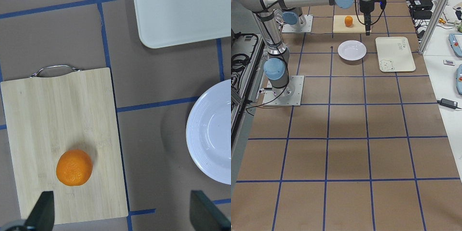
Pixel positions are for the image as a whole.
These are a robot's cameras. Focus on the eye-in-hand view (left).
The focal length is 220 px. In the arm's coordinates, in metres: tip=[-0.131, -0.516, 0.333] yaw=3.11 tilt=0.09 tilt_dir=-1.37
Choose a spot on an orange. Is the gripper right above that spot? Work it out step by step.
Orange: pixel (74, 166)
Where the gripper would land: (112, 138)
Offset right in the image ≈ -0.075 m
Offset up in the image ≈ -0.042 m
Image right, in the arm's axes = (cos(yaw), sin(yaw)) = (cos(3.11), sin(3.11)) = (-1.000, 0.032)
Image up, in the arm's axes = (-sin(yaw), cos(yaw)) = (-0.032, -1.000)
Move = offset right × image right + offset up × image up = -0.075 × (-1.000, 0.032) + (-0.042) × (-0.032, -1.000) = (0.076, 0.040) m
New position = tip + move = (-0.131, -0.516) + (0.076, 0.040) = (-0.055, -0.476) m
Distance to move = √(0.076² + 0.040²) = 0.086 m
Lined up (within 0.02 m)? 0.086 ≥ 0.02, so no
